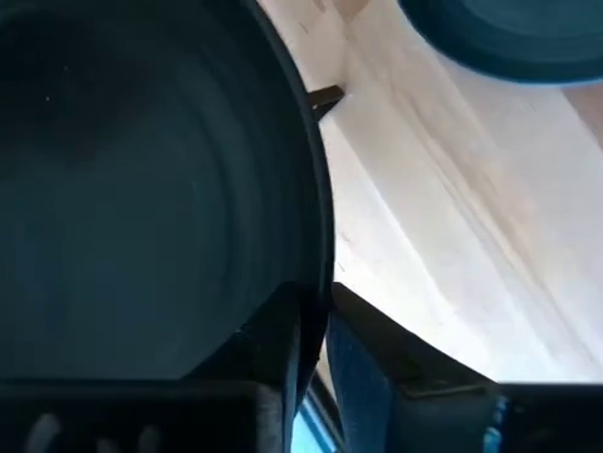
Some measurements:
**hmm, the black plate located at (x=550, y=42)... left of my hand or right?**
Right.

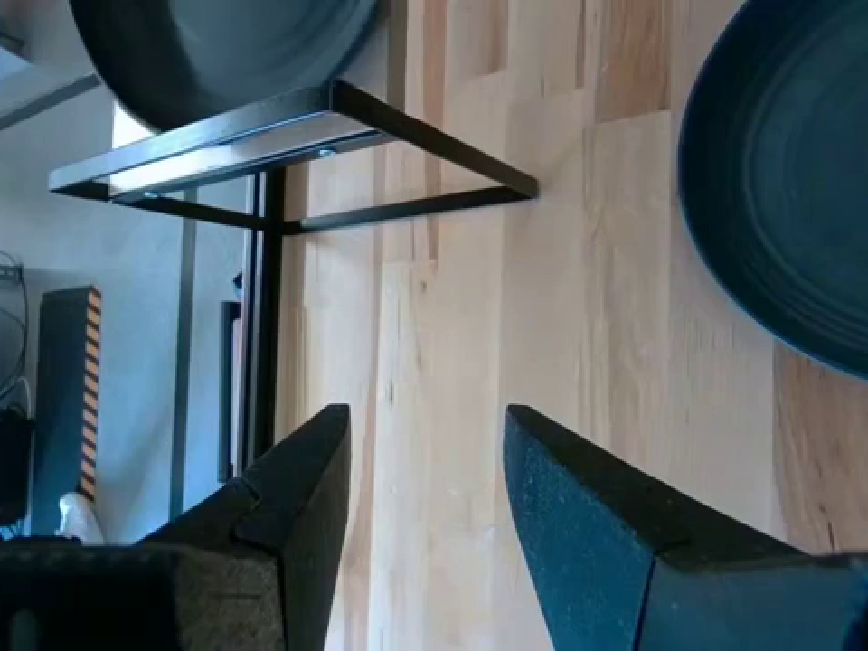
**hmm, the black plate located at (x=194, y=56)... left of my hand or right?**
Left.

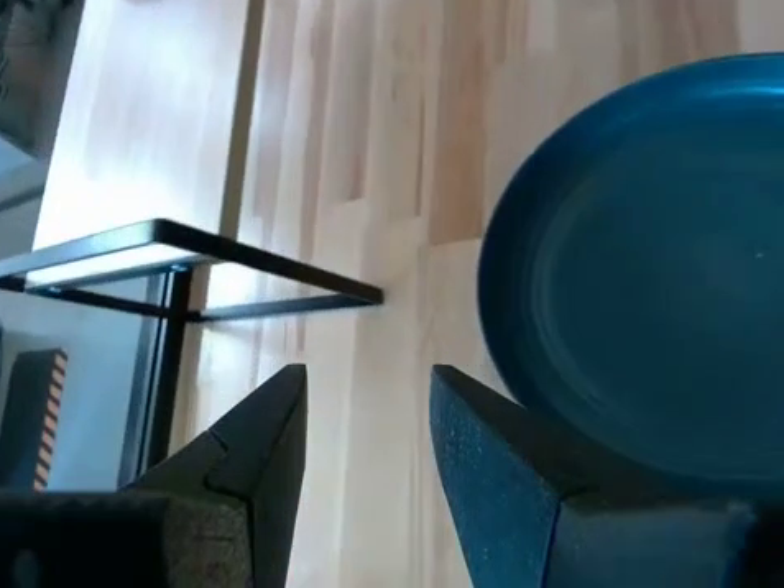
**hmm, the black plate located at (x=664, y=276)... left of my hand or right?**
Right.

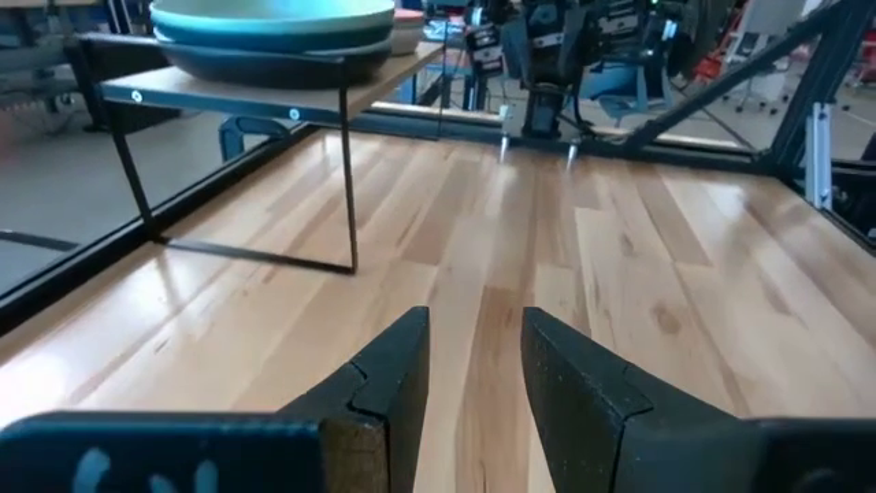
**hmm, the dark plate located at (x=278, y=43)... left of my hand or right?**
Left.

